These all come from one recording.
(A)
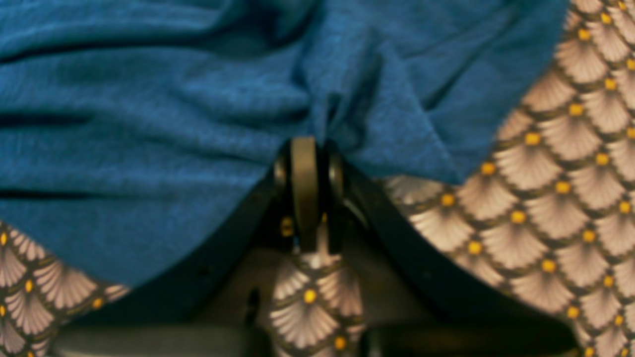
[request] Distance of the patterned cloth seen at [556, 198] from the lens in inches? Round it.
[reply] 5
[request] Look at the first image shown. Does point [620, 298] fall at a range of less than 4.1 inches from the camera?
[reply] nope
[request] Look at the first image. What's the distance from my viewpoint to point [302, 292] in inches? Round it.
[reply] 5
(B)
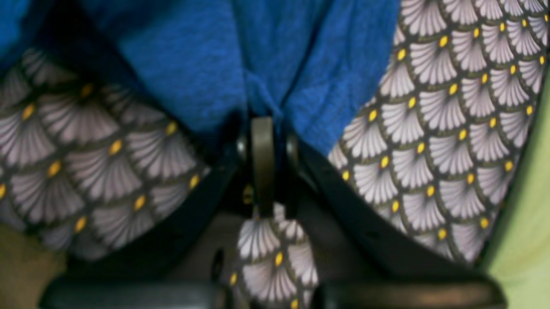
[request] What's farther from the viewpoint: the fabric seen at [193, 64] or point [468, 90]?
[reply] point [468, 90]
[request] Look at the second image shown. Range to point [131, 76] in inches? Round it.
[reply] 4
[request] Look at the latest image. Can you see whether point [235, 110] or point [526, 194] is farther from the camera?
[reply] point [526, 194]
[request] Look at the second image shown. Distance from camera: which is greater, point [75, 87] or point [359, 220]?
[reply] point [75, 87]
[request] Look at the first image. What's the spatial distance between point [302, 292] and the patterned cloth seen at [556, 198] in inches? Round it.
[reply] 5
